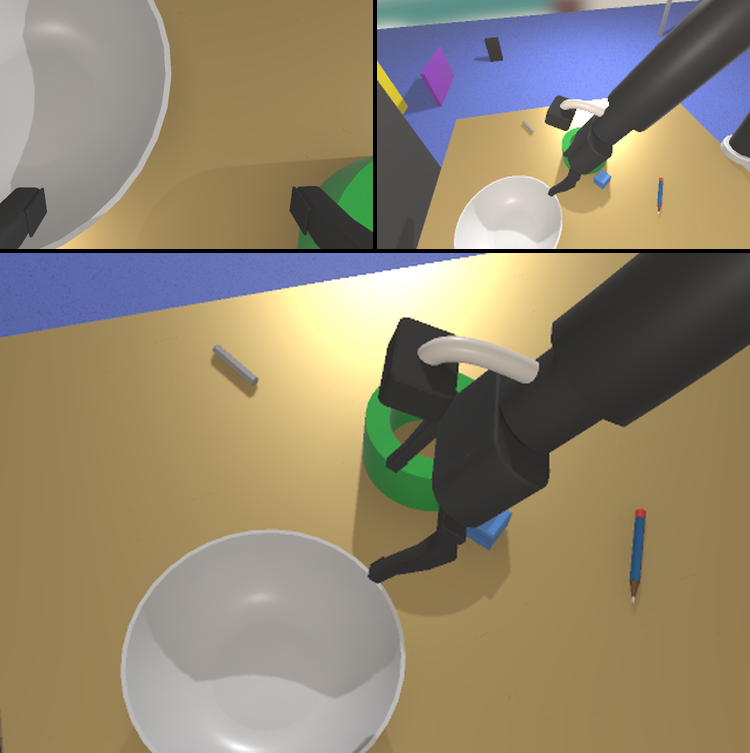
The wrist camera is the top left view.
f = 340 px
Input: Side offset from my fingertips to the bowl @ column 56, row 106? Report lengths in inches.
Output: 2.9 in to the left
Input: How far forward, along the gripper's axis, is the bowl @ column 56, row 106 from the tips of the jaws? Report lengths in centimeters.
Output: 10.9 cm
